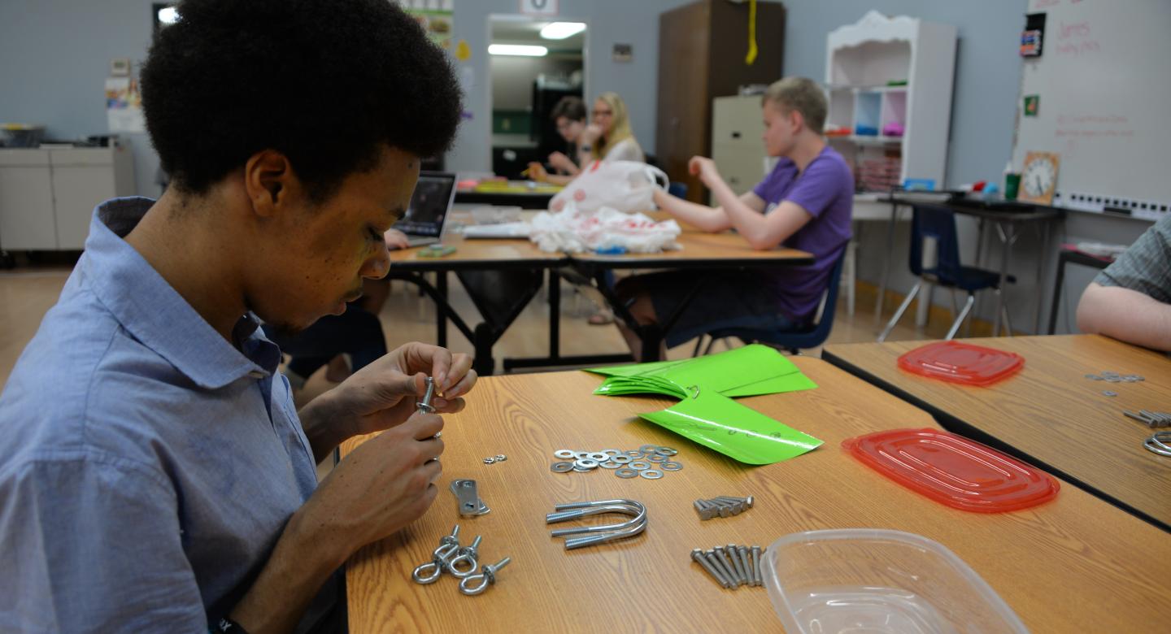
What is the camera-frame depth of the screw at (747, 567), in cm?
83.6
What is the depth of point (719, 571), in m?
0.83
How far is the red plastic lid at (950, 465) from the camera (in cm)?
105.9
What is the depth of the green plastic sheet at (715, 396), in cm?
134.6
